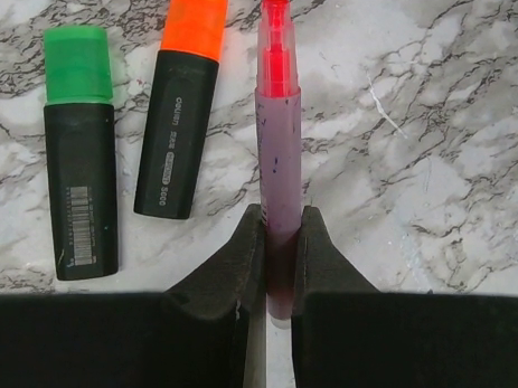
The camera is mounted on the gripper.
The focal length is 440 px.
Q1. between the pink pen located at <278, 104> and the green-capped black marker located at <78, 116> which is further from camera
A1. The green-capped black marker is farther.

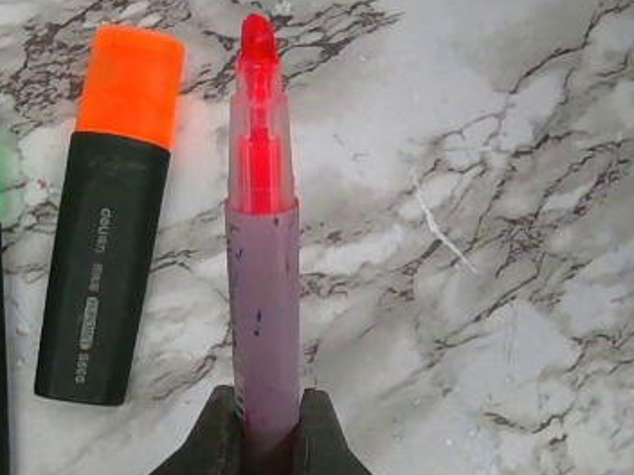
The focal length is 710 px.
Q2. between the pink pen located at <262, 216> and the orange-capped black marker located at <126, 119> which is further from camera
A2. The orange-capped black marker is farther.

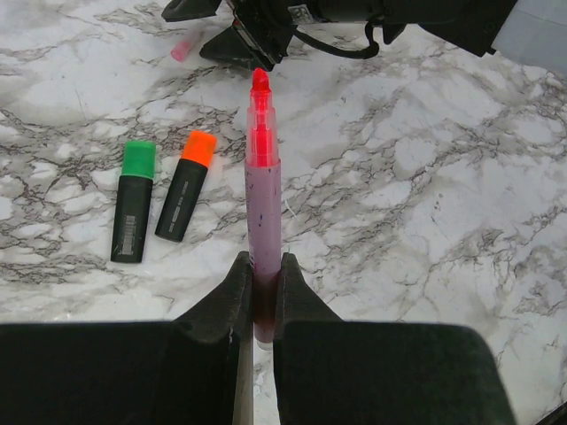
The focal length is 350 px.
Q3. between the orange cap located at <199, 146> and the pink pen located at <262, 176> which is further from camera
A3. The orange cap is farther.

